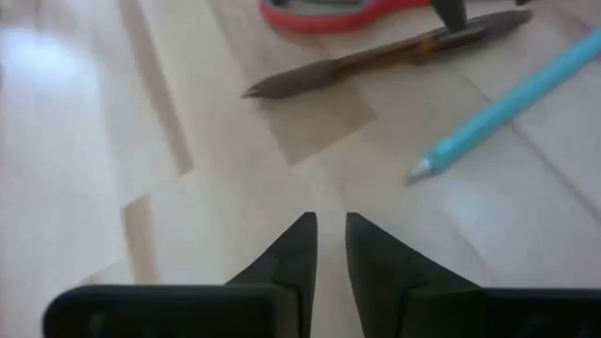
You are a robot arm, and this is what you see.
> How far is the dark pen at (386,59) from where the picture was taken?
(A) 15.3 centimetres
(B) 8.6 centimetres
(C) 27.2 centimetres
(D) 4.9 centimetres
A
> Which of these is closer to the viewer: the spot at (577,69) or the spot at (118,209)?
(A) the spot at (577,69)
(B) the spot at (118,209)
A
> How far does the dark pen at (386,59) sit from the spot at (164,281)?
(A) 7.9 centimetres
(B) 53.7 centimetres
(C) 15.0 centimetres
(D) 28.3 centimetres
C
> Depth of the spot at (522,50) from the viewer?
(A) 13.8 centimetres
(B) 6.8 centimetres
A
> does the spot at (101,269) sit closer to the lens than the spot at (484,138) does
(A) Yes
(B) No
B
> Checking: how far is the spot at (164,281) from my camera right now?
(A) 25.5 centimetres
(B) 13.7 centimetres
B
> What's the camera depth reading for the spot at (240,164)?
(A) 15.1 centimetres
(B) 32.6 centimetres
A
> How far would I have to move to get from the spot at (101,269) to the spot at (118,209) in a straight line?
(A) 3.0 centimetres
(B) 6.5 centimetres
A
